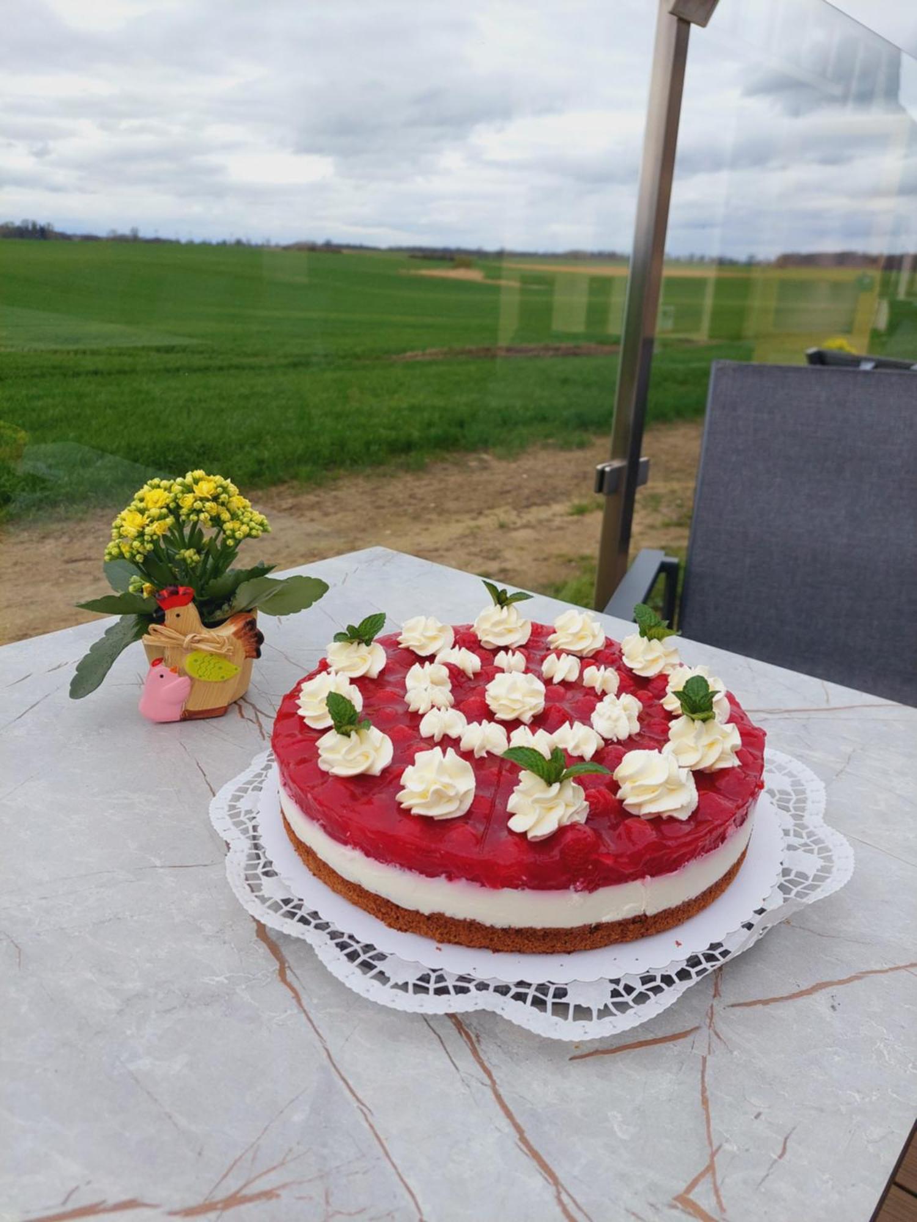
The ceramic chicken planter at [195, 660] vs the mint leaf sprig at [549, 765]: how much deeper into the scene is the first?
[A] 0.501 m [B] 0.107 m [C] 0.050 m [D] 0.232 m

D

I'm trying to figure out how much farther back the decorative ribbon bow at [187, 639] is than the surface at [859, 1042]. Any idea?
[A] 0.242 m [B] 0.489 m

A

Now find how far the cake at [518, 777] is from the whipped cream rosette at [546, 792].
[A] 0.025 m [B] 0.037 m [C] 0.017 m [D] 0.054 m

B

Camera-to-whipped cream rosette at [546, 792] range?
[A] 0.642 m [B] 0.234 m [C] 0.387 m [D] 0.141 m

A

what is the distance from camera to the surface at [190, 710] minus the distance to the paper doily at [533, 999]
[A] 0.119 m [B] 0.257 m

B

